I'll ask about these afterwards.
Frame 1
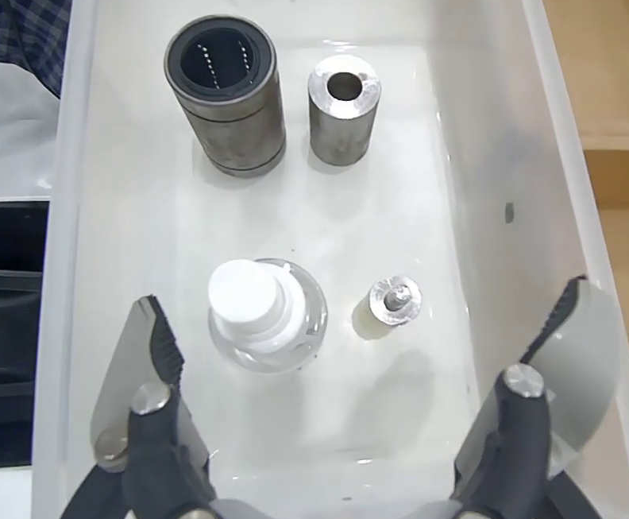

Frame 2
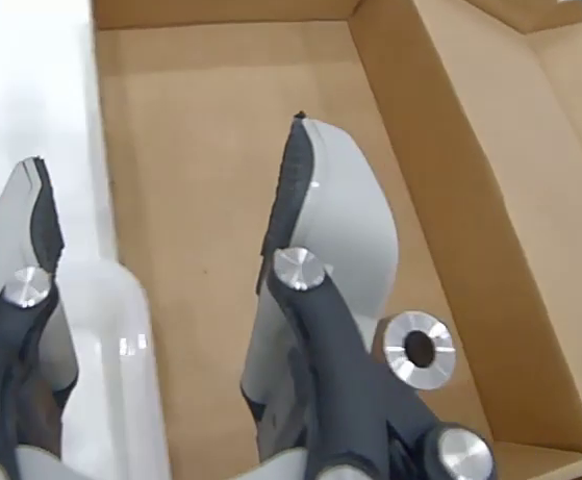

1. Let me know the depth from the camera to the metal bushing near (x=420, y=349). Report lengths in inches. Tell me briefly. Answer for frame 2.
Around 11.2 inches.
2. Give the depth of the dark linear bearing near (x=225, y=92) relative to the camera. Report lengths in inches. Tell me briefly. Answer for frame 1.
7.0 inches, roughly.
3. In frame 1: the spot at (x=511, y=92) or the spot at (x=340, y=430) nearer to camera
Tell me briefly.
The spot at (x=511, y=92), by the look of it.
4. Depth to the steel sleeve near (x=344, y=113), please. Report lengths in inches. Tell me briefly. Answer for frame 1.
7.6 inches, roughly.
